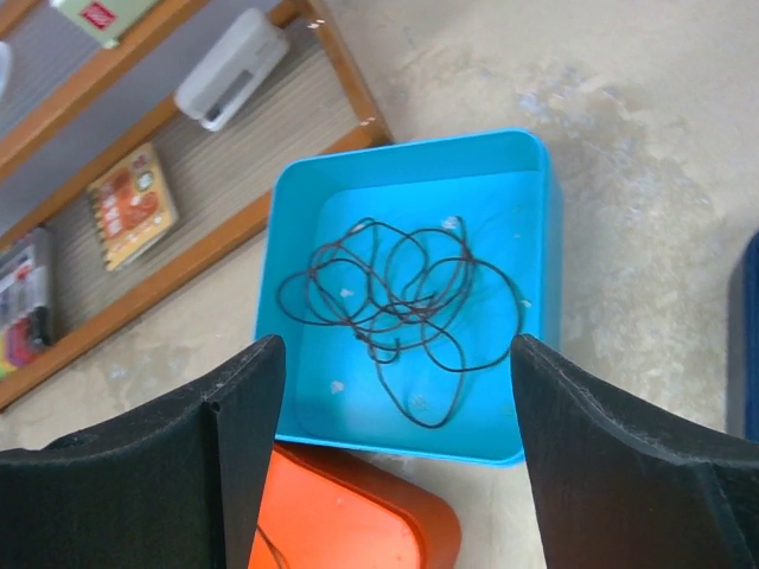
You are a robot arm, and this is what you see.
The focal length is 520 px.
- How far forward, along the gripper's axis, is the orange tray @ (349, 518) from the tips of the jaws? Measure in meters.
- 0.013 metres.
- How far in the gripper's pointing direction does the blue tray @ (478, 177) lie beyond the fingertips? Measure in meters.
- 0.201 metres.
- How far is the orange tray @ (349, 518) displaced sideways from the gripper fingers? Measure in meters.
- Left by 0.033 metres.
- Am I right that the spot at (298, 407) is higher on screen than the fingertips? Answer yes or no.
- No.
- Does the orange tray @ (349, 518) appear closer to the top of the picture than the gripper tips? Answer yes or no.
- No.
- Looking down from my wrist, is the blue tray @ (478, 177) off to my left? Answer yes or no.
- No.
